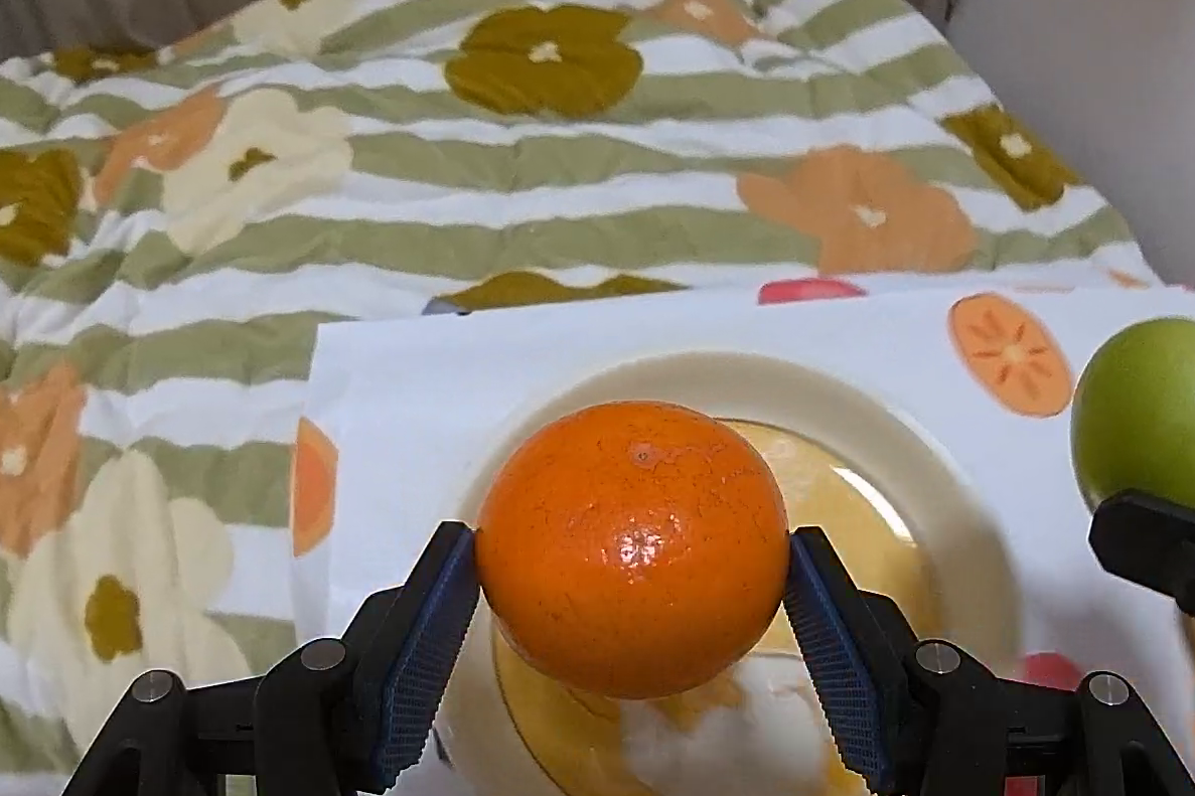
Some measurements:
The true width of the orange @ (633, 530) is 2.2 inches.
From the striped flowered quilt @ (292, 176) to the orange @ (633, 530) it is 25.5 inches.
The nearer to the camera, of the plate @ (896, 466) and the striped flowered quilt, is the plate.
